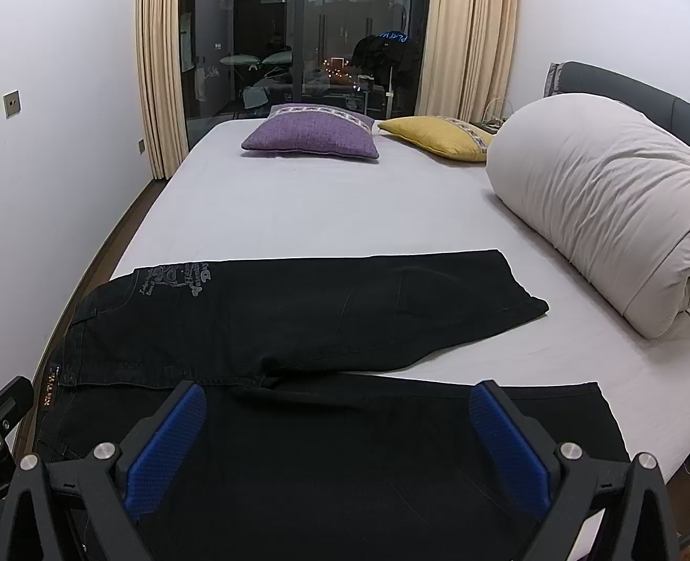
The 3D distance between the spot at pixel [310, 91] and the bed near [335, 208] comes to 2908 millimetres.
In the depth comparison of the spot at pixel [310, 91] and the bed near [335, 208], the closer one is the bed near [335, 208].
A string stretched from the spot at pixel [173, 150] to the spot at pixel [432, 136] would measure 2093 millimetres.
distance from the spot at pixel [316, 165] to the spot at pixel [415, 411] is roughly 672 millimetres
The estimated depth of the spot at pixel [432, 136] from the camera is 955 millimetres.
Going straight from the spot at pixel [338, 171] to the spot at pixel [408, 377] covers 582 millimetres.
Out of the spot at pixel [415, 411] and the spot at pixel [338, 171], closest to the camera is the spot at pixel [415, 411].
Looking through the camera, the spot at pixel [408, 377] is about 359 millimetres away.
